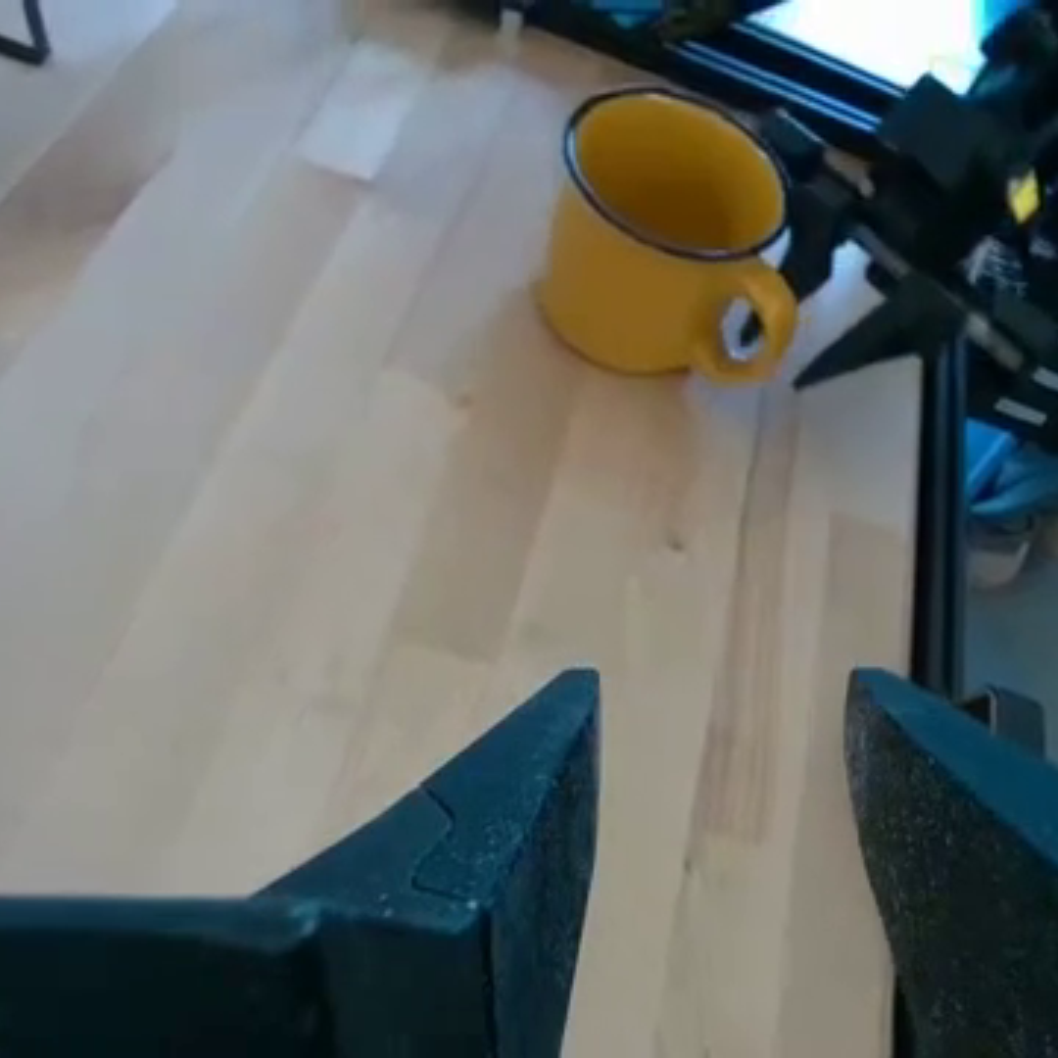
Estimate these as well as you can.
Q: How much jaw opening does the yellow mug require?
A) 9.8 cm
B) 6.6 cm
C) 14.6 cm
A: A)
